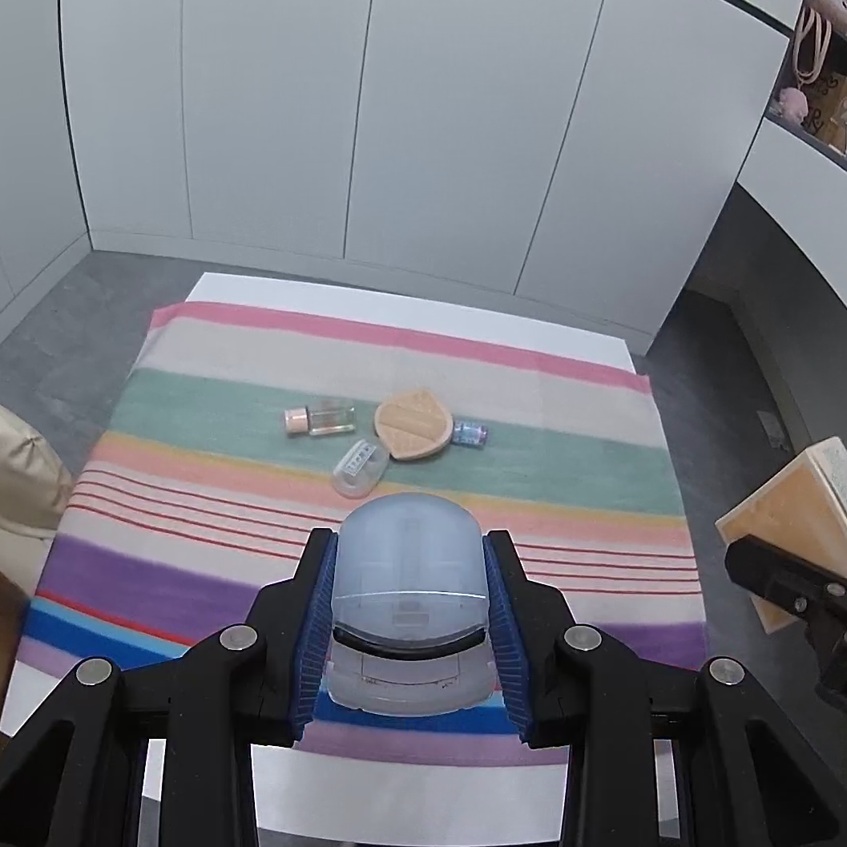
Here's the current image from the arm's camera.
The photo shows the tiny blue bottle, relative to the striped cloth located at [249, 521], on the right.
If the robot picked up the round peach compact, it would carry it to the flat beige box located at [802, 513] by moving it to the right in the frame.
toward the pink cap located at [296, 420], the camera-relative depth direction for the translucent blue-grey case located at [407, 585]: farther
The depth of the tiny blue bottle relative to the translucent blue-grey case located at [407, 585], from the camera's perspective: farther.
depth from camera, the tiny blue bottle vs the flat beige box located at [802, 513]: farther
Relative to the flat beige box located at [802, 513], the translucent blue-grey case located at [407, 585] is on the left in the image.
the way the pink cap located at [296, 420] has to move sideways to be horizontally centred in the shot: right.
